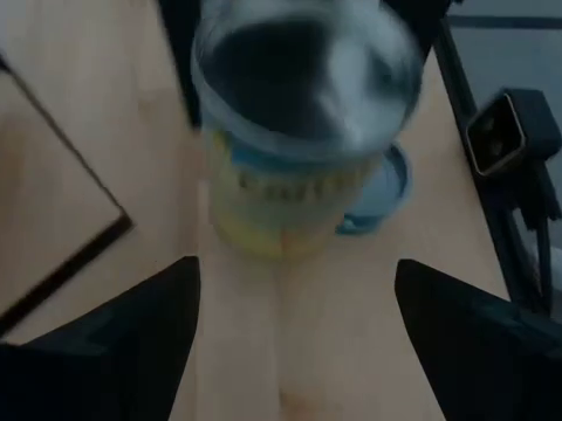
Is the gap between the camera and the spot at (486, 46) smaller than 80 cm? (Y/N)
N
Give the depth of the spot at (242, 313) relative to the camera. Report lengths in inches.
8.7 in
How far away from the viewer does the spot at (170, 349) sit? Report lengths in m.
0.081 m
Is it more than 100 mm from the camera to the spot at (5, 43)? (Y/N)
Y
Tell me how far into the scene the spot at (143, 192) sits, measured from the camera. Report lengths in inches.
9.7 in
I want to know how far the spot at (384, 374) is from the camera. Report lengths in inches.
8.4 in
